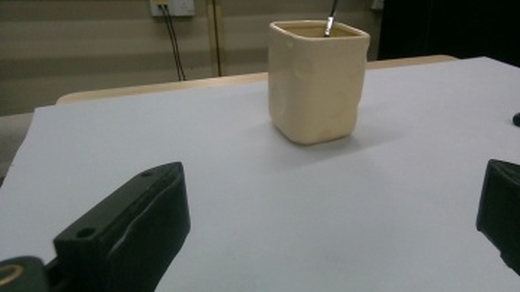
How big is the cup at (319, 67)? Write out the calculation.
Physical span ≈ 13.3 cm
Edge pixels: (319, 20), (319, 140)
Apparent span = 140 - 20 = 120 px
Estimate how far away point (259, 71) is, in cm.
165.2
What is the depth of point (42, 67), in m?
1.17
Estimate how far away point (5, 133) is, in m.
1.17
